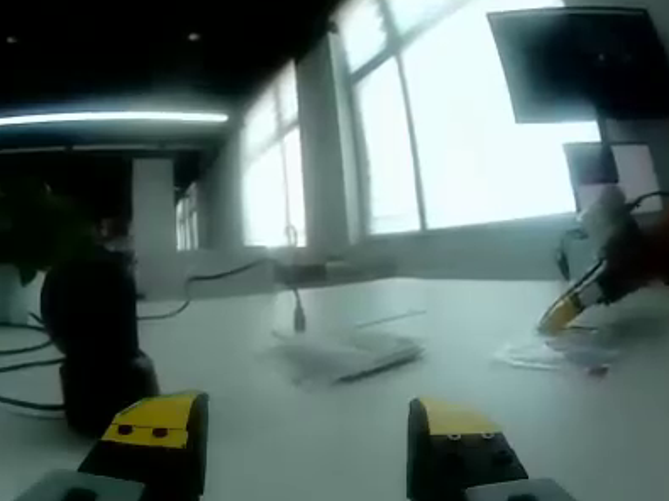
What's the depth to the surface at (x=305, y=225) in cm? Tell me briefly. -> Estimated at 306 cm.
How far is the surface at (x=327, y=134) located from the surface at (x=358, y=385) in cm? Tell me briefly. -> approx 258 cm
Could you estimate how much farther the surface at (x=461, y=107) is from the camera than the surface at (x=527, y=231) in cm? Tell me briefly. -> Around 26 cm deeper.
